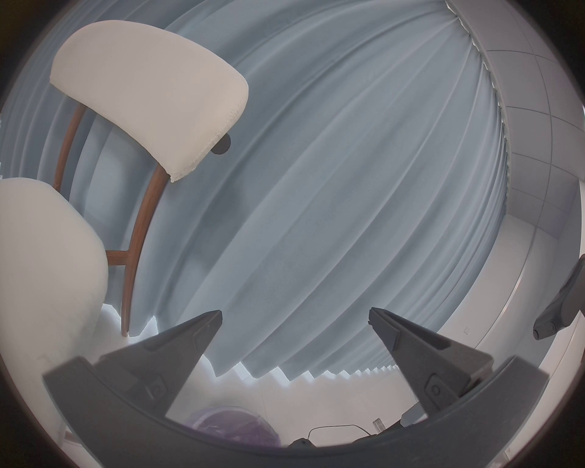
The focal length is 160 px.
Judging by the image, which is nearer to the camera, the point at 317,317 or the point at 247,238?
the point at 247,238

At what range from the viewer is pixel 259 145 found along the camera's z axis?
0.324m

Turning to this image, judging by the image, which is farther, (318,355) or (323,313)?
(318,355)

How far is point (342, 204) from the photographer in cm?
36.0

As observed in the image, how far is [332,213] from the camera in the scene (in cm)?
36.6

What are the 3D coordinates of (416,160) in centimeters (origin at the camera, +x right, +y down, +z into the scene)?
(40.1, -23.9, 39.8)

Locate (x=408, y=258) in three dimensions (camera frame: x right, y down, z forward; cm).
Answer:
(42.5, 9.0, 49.6)

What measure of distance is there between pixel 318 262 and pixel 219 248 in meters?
0.222

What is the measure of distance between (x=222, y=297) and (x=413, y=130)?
698 millimetres

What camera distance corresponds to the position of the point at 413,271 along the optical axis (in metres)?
0.488

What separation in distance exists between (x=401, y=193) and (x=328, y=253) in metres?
0.301

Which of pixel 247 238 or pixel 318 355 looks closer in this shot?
pixel 247 238

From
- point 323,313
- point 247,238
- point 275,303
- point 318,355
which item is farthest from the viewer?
point 318,355

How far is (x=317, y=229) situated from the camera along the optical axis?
1.223 feet

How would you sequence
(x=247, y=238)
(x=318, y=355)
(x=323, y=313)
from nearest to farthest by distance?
(x=247, y=238)
(x=323, y=313)
(x=318, y=355)

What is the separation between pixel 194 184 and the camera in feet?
0.888

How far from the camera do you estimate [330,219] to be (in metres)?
0.366

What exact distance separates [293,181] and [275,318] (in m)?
0.329

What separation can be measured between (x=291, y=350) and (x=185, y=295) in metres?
0.385

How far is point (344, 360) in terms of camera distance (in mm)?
741

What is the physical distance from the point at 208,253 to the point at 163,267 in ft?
0.496

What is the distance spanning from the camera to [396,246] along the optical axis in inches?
15.91

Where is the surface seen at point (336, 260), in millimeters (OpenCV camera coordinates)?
(99, 58, 347)
